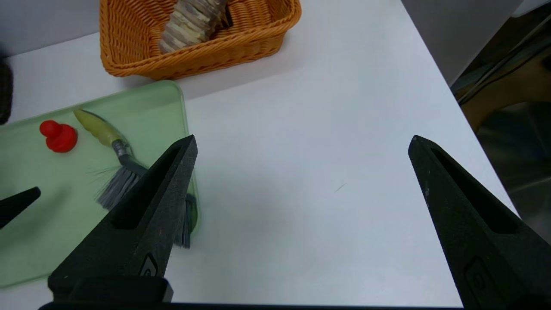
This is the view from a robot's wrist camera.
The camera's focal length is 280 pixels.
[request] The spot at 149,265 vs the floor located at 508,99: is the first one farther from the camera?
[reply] No.
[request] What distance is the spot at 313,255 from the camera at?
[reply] Roughly 362 mm.
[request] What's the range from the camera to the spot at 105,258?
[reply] Roughly 65 mm.
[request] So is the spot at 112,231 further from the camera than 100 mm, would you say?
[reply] No.
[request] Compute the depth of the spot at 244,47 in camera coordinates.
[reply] Roughly 427 mm.
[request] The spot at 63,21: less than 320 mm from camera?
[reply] No.
